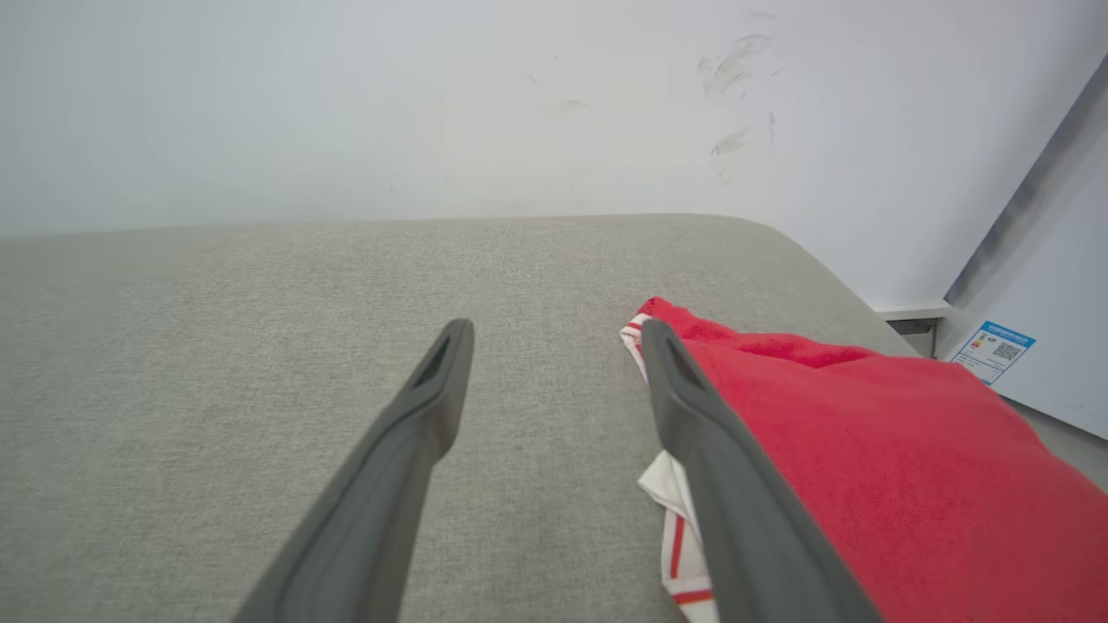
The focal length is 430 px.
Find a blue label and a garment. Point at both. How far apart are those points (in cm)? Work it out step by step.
Blue label: pixel (996, 346), depth ~ 75.0 cm
Garment: pixel (866, 433), depth ~ 17.7 cm
Difference across the image ~ 68.6 cm
Depth difference = 75.0 - 17.7 = 57.3 cm
Distance = sqrt(difference across the image**2 + depth difference**2) = sqrt(68.6**2 + 57.3**2) = 89.4 cm
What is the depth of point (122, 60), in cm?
42.7
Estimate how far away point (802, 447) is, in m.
0.168
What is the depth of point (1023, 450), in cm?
17.3
